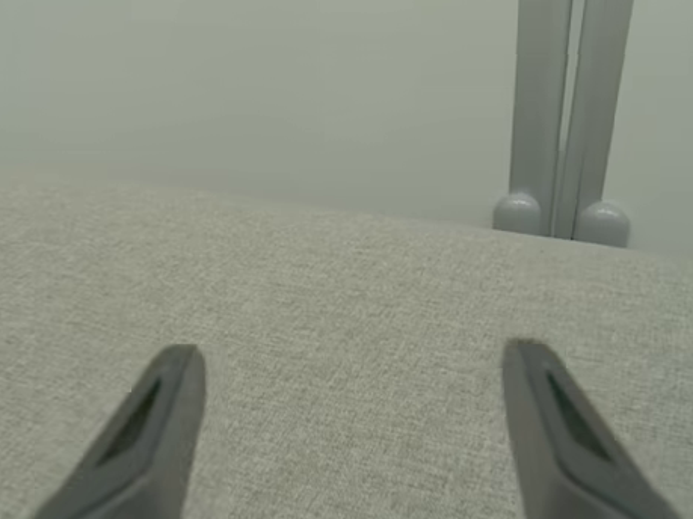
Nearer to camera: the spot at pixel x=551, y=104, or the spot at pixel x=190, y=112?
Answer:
Looks like the spot at pixel x=551, y=104.
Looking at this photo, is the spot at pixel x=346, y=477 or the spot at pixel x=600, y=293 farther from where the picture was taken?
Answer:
It would be the spot at pixel x=600, y=293.
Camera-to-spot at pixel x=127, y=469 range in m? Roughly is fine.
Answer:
Estimated at 0.08 m.
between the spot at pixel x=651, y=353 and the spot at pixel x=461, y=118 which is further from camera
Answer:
The farther one is the spot at pixel x=461, y=118.
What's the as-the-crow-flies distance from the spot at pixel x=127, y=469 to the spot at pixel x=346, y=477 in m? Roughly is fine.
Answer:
Roughly 0.13 m.
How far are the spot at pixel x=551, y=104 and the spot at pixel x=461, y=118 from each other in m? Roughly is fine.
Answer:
roughly 0.07 m
